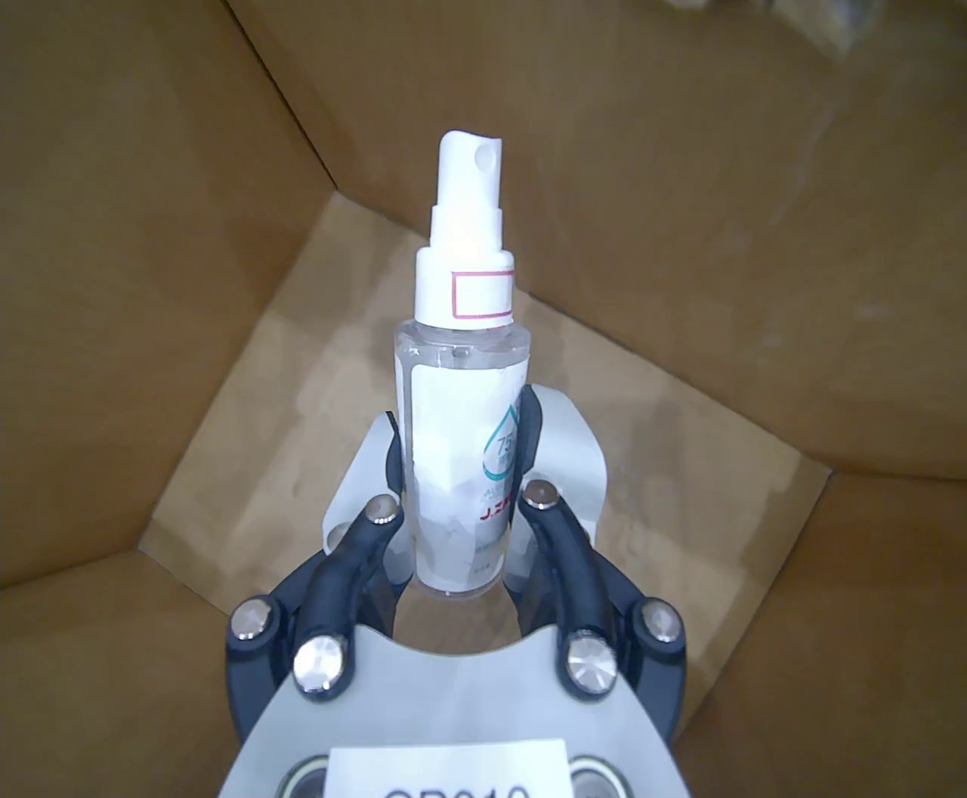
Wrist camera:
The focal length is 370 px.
Figure out the length of the bottle.
(1) 0.531 metres (2) 0.132 metres (3) 0.265 metres
Answer:
2
What width must the gripper clear to close on the bottle?
(1) 0.035 metres (2) 0.069 metres
Answer:
1
Depth-wise, the white label at (x=529, y=768) or the bottle: which comes first?
(1) the white label (2) the bottle
Answer:
1
